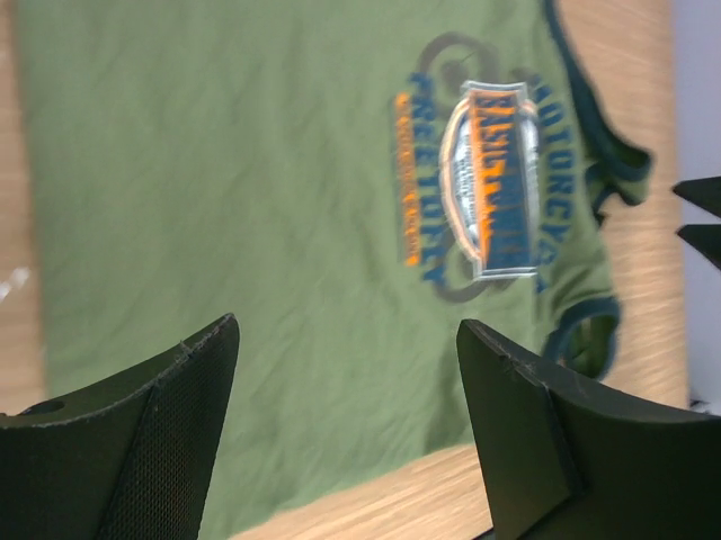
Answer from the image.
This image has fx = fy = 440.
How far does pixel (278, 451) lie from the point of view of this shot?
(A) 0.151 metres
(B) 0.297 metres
(B) 0.297 metres
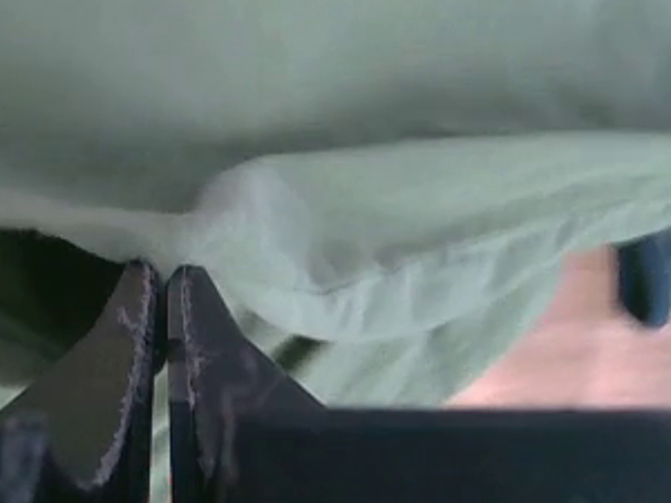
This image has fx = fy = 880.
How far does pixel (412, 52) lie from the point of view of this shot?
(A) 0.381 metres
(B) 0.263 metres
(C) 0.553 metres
(A) 0.381 metres
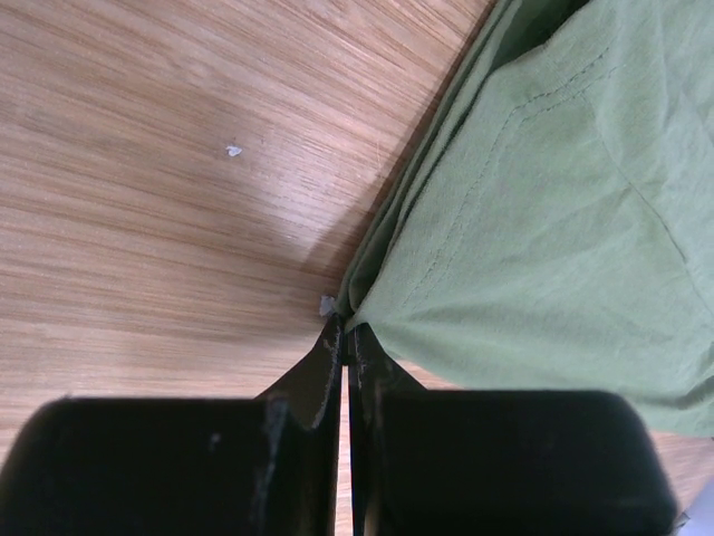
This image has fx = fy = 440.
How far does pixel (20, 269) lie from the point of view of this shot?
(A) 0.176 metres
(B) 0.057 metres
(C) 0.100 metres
(C) 0.100 metres
